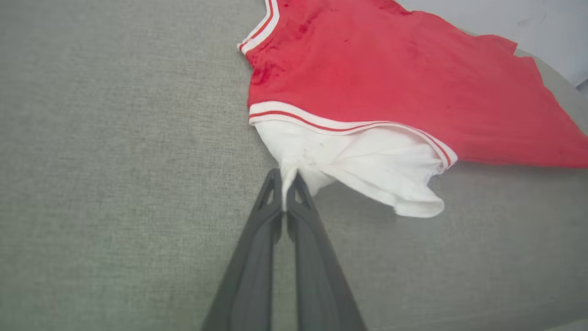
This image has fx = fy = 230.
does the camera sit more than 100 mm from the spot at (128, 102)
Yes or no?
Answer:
yes
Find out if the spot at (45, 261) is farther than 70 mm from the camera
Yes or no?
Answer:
yes
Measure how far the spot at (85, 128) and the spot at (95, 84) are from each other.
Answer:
I'd say 41 mm.
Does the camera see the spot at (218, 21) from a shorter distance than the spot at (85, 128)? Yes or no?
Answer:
no
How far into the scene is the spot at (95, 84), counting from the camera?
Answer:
The depth is 163 mm.
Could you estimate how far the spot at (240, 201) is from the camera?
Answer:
Around 150 mm.
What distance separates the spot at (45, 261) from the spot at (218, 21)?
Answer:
Roughly 243 mm.
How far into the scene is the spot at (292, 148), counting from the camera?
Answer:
I'd estimate 157 mm.
